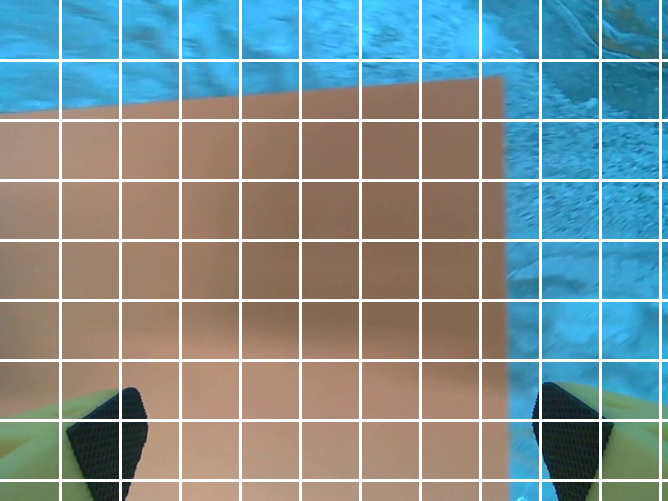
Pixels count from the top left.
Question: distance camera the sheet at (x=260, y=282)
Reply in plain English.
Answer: Looking through the camera, the sheet at (x=260, y=282) is about 137 mm away.

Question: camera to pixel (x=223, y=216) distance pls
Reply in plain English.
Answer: From the viewpoint of this photo, pixel (x=223, y=216) is 139 mm away.

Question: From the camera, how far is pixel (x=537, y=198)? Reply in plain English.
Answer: The camera is separated from pixel (x=537, y=198) by 124 mm.

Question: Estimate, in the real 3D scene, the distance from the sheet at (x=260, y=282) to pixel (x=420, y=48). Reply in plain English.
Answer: Straight-line distance, the sheet at (x=260, y=282) to pixel (x=420, y=48): 92 mm.

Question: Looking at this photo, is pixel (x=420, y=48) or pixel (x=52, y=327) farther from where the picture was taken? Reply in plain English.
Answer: Of pixel (x=420, y=48) and pixel (x=52, y=327), the one with the larger depth is pixel (x=52, y=327).

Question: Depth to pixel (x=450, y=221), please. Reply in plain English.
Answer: From the viewpoint of this photo, pixel (x=450, y=221) is 128 mm away.

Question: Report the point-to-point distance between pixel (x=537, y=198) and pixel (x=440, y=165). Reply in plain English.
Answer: In the real scene, pixel (x=537, y=198) and pixel (x=440, y=165) are separated by 31 mm, point to point.

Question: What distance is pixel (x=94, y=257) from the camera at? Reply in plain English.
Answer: In this image, the depth of pixel (x=94, y=257) is roughly 147 mm.

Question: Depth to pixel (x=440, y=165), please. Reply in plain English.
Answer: The camera is separated from pixel (x=440, y=165) by 128 mm.

